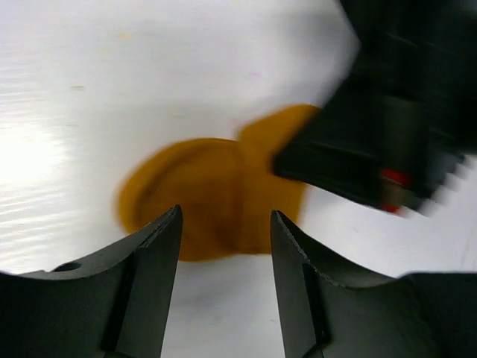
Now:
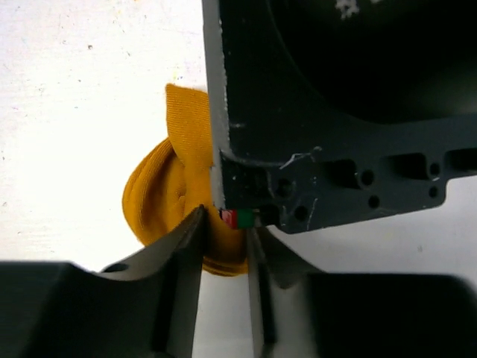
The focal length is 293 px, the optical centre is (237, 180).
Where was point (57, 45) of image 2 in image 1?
[42, 86]
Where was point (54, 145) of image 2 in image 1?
[61, 198]
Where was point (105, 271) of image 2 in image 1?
on the gripper
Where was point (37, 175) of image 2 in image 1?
[46, 234]
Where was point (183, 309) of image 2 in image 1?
on the gripper
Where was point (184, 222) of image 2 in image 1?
on the gripper
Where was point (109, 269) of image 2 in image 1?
on the gripper
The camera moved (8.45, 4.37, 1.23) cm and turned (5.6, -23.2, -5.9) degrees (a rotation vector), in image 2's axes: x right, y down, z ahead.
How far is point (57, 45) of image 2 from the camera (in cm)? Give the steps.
In image 1: (42, 86)
Lens distortion: small
Without the rotation = (42, 86) rotated by (-5.6, 23.2, 5.9) degrees = (193, 118)
Disparity in x = 193 − 57 = 136 px
Pixels from centre = 193 − 237 = -44 px
Depth = (focal length × move right − pixels from centre × move ahead) / disparity = (293 × 8.45 − (-44) × 1.23) / 136 = (2475.85 − (-54.12)) / 136 = 2529.97 / 136 = 18.6 cm
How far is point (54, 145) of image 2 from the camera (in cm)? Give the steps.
In image 1: (61, 198)
Lens distortion: small
Without the rotation = (61, 198) rotated by (-5.6, 23.2, 5.9) degrees = (194, 213)
Disparity in x = 194 − 54 = 140 px
Pixels from centre = 194 − 237 = -43 px
Depth = (focal length × move right − pixels from centre × move ahead) / disparity = (293 × 8.45 − (-43) × 1.23) / 140 = (2475.85 − (-52.89)) / 140 = 2528.74 / 140 = 18.1 cm
